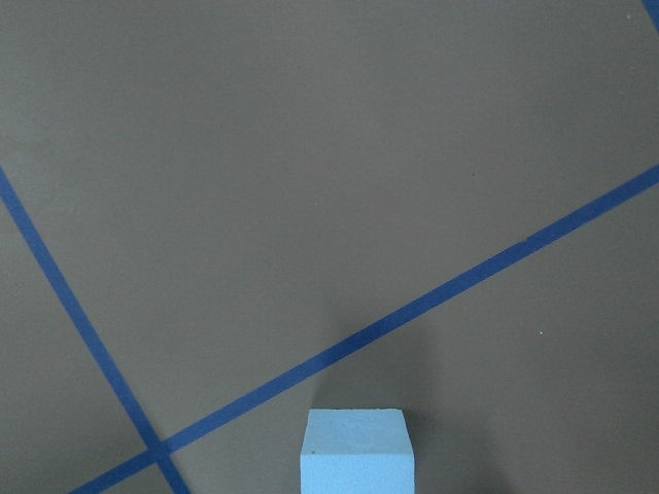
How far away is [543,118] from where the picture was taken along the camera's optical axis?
28.5 cm

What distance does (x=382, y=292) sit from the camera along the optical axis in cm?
29.6

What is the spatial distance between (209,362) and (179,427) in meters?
0.047

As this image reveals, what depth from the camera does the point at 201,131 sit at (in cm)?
29.5

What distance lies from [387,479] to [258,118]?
0.216 meters

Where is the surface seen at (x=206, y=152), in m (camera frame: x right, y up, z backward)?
(-0.076, 0.060, -0.296)

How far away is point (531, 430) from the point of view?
0.974ft

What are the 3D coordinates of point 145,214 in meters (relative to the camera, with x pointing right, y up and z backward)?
(-0.116, 0.022, -0.300)

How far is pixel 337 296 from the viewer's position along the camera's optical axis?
298 millimetres

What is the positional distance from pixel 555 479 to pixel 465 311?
12.0 centimetres

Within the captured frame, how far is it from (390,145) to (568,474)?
23.3 cm

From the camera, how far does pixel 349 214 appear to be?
0.294m

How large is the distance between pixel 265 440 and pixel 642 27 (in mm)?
340

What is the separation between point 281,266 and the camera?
0.298 m

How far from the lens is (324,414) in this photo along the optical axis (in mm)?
294

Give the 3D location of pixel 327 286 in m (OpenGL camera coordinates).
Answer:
(-0.001, -0.023, -0.298)

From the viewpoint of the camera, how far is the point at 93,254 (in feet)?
0.997

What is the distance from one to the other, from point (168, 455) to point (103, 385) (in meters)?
0.062
